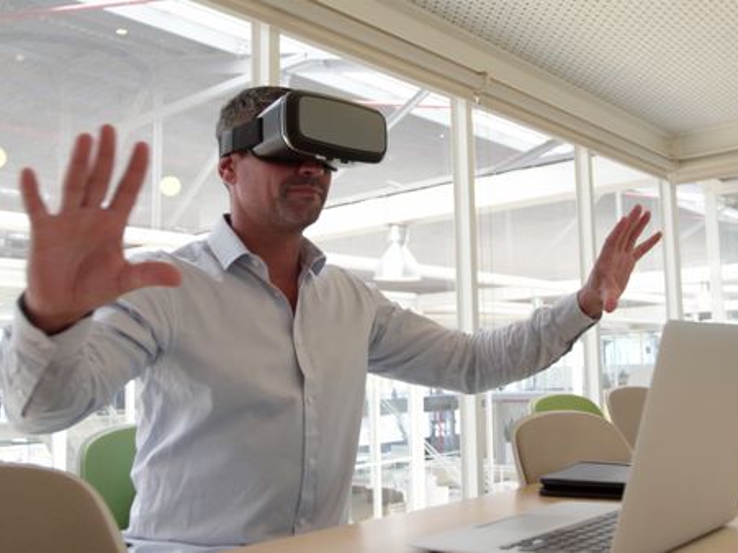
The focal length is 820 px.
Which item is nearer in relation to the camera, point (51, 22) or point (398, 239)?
point (51, 22)

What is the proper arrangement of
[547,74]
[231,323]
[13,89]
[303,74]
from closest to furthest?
[231,323]
[13,89]
[303,74]
[547,74]

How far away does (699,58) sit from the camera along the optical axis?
4.22 meters

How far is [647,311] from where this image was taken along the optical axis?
5.47 meters

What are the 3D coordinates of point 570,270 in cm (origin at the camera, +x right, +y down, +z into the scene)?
(121, -3, 484)

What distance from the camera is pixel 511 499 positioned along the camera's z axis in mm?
1307

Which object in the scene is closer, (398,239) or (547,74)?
(398,239)

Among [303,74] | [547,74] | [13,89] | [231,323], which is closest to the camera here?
[231,323]

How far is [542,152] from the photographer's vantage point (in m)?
4.66

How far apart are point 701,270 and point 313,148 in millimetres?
5220

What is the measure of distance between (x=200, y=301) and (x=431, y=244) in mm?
2545

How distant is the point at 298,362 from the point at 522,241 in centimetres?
316

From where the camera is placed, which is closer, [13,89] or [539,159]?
[13,89]

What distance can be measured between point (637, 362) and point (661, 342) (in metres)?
4.68

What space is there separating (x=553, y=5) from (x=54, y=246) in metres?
3.21

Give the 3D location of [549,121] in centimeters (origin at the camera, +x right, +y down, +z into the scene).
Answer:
(100, -86, 451)

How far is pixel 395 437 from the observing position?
3662mm

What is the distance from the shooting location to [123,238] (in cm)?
90

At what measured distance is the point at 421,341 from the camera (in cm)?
179

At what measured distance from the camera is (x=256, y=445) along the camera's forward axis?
1438mm

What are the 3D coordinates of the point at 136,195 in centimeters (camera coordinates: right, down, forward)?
(-25, -9, 88)

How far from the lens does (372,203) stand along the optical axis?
11.9 feet

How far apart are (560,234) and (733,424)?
3.94 meters
